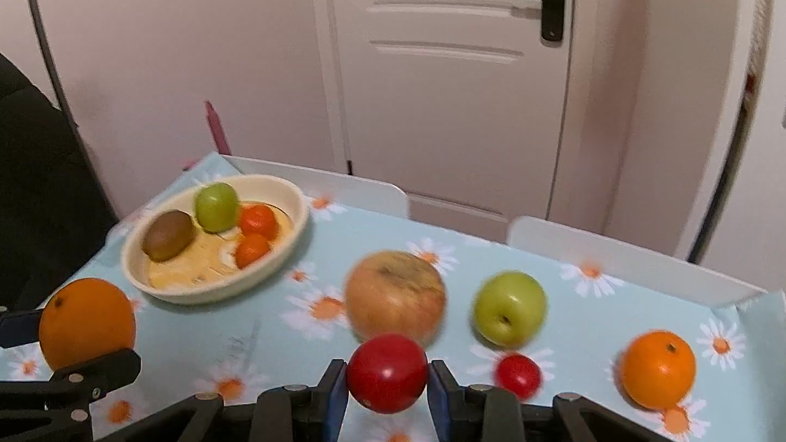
The cream plate at (277, 192) is fixed in place. Closer to the camera or farther from it: which way does the tangerine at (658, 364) have to go to reach it?
farther
Picture-wise, does getting the cream plate at (277, 192) to the light blue daisy cloth at (280, 332) require moving it down or up?
down
To get to the cream plate at (277, 192), does the tangerine need to travel up or down in the frame?
up
Someone wants to drag the green apple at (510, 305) to the tangerine. Do they drag it right or left in the picture?
right
Does the green apple span less than 9 cm in width? Answer yes or no.
yes
In terms of the image's left and right, which way does the green apple go to reach the cream plate at (277, 192)?
left
Which way does the green apple need to move relative to the camera to reach the cream plate at (277, 192), farther or closer?
farther
